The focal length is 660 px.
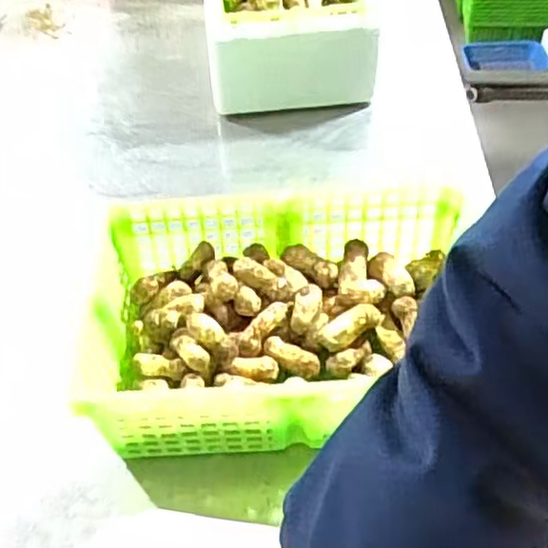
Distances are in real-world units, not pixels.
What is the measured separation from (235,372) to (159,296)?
0.103 metres

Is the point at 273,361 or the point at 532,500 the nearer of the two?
the point at 532,500

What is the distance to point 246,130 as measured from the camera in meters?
0.862

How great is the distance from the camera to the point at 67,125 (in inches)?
33.86

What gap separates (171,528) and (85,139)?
0.581 meters

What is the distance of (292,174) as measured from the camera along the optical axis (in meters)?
0.837

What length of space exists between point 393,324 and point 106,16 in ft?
2.538

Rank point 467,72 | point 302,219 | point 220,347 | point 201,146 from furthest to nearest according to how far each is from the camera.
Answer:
1. point 467,72
2. point 201,146
3. point 302,219
4. point 220,347

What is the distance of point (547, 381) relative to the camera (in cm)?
30.1

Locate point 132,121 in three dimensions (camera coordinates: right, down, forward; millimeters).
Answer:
(-190, -206, 878)

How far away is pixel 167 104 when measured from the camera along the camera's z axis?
0.902m

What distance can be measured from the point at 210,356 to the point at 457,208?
0.265m

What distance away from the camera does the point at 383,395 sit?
36.1cm

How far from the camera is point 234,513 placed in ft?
1.761

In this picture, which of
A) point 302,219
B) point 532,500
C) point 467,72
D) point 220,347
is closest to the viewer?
point 532,500

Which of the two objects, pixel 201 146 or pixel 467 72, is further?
pixel 467 72

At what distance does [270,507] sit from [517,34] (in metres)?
1.956

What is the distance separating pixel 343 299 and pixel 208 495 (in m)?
0.202

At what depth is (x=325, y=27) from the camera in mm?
796

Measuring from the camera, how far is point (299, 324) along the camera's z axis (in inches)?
22.93

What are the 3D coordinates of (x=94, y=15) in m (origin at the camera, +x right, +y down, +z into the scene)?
(-0.299, -0.430, 1.074)

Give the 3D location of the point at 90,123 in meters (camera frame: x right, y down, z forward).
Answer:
(-0.245, -0.202, 0.870)

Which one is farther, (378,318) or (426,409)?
(378,318)
